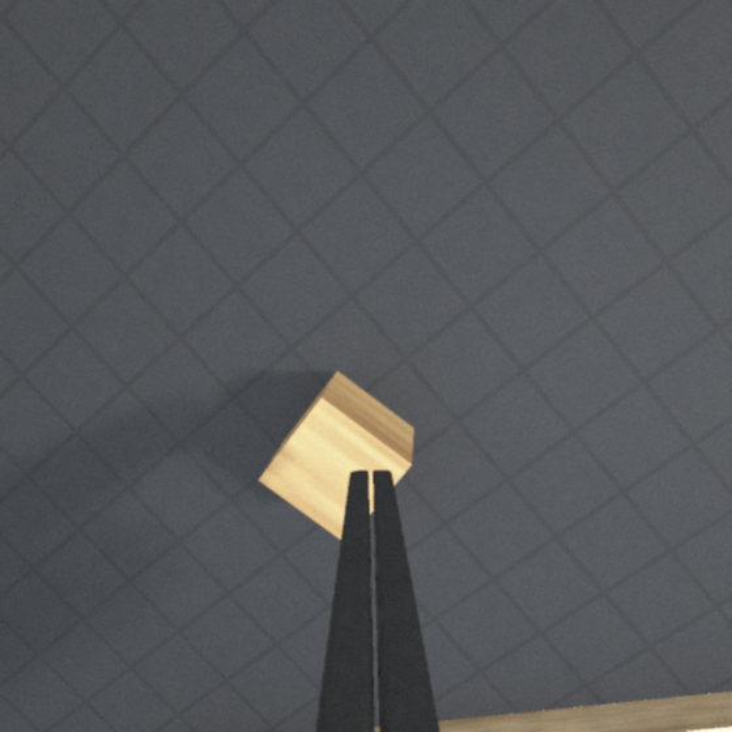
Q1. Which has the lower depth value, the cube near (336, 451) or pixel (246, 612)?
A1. I'd say the cube near (336, 451).

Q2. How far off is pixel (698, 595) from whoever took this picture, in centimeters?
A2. The camera is 16.8 cm from pixel (698, 595).

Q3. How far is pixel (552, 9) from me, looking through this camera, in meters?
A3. About 0.139 m.

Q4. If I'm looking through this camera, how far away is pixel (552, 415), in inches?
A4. Close to 6.3 in.

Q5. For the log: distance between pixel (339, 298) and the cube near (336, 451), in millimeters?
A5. It comes to 41 mm.

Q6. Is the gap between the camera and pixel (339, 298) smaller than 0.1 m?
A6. Nope

